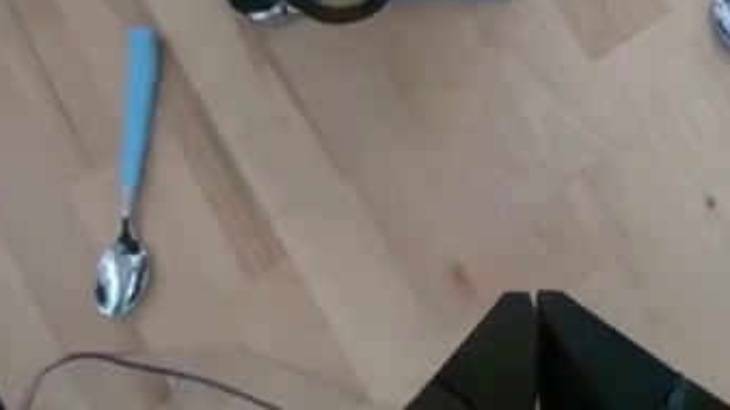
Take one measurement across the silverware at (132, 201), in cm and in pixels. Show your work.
Real size ≈ 15.4 cm
Edge pixels: (118, 315), (153, 32)
Size in the image = √((153 - 118)² + (315 - 32)²) = 285 px
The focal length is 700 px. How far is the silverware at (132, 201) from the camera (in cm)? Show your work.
Distance = focal length · real size / size in the image = 700 · 15.4 / 285 = 37.8 cm
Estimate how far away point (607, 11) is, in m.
0.356
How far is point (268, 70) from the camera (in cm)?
37.7
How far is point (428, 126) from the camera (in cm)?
36.5
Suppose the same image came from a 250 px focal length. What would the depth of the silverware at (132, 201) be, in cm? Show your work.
Distance = focal length · real size / size in the image = 250 · 15.4 / 285 = 13.5 cm
